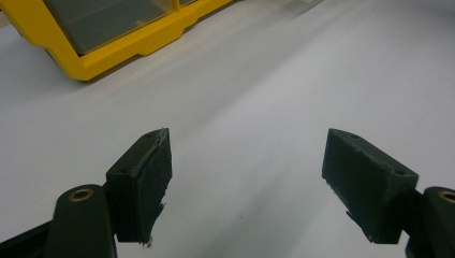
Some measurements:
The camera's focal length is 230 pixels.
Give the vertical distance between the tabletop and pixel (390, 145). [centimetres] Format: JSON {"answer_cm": 0.0}
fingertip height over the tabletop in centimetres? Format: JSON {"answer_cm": 7.8}
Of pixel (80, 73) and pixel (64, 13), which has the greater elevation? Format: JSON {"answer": "pixel (64, 13)"}
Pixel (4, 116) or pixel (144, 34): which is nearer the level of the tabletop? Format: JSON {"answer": "pixel (4, 116)"}
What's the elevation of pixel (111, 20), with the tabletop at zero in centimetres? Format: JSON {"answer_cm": 4.4}
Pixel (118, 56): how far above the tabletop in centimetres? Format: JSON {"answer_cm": 1.8}
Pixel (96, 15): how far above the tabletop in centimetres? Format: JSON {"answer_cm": 5.4}
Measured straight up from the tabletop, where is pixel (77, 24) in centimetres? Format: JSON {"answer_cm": 5.6}
